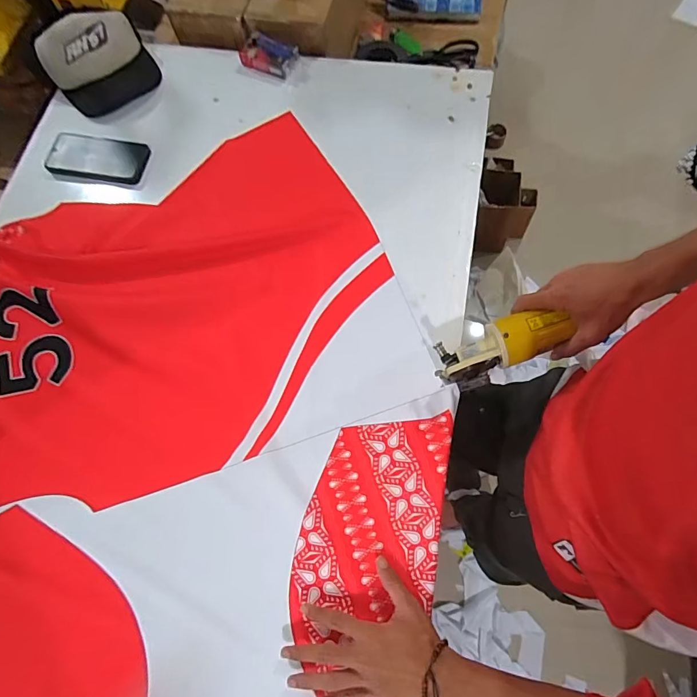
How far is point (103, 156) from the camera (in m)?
0.730
